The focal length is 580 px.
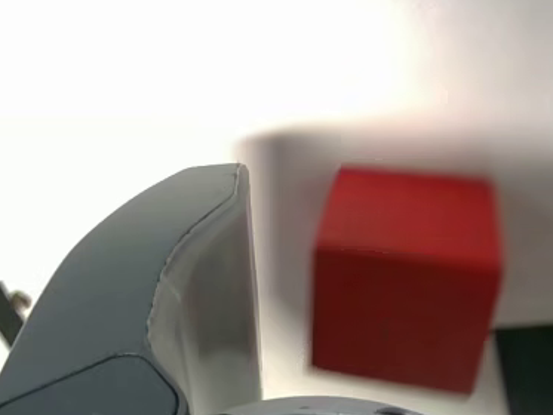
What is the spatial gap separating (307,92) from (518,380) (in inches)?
4.41

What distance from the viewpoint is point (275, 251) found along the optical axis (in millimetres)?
181

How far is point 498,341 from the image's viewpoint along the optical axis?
0.585 feet

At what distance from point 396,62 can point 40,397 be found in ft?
0.366

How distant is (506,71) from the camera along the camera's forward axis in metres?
0.139

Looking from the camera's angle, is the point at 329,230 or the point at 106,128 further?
the point at 106,128

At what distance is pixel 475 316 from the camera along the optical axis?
126 millimetres

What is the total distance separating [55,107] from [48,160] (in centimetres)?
2.0

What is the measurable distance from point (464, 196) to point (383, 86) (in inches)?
1.34

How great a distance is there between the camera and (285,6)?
0.143m

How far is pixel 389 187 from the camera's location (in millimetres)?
150

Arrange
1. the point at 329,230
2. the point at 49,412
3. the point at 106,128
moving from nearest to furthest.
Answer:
the point at 49,412 < the point at 329,230 < the point at 106,128

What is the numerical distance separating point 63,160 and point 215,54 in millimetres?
65

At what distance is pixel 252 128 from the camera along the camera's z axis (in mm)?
162

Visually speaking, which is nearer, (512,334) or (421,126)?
(421,126)

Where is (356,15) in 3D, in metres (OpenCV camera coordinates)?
(0.019, -0.046, 0.141)

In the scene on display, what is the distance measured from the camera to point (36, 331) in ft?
0.257

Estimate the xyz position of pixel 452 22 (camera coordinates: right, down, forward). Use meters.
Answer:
(0.040, -0.042, 0.137)

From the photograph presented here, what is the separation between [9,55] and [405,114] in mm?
116

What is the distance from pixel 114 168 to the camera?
0.589ft

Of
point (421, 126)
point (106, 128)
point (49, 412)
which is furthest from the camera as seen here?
point (106, 128)

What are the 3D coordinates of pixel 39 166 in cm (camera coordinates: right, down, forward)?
(-7.8, -1.3, 18.6)
